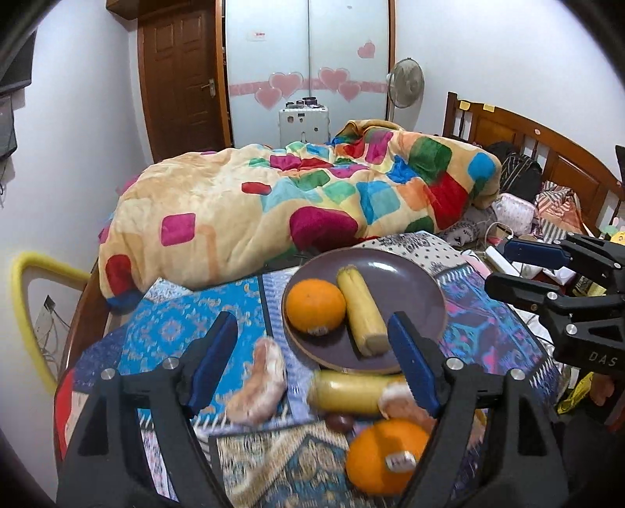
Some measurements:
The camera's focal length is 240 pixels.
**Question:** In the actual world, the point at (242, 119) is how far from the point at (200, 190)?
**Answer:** around 1.460 meters

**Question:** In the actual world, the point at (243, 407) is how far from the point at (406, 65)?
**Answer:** around 2.014 meters

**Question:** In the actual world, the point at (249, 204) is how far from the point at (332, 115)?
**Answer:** around 1.735 meters

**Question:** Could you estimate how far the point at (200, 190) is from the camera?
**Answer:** around 0.611 meters

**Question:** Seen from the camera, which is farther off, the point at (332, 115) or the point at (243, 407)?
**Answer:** the point at (332, 115)

